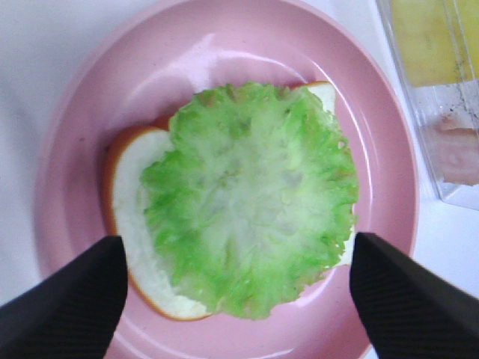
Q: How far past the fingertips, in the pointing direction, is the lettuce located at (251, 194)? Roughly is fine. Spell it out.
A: Six centimetres
